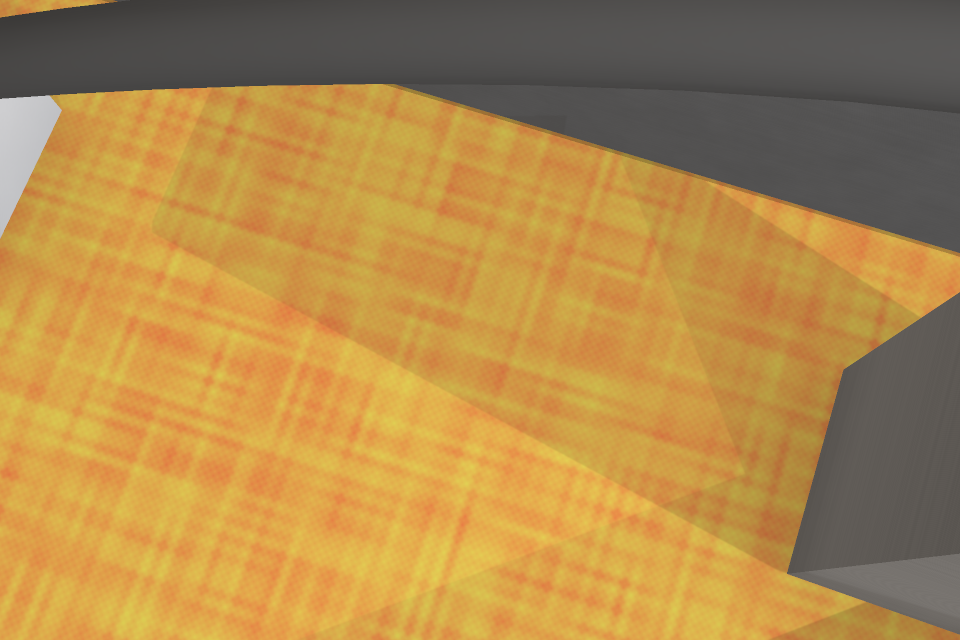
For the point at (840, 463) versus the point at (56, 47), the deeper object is the point at (840, 463).
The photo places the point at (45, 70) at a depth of 0.179 m.
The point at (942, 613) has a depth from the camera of 0.267 m.
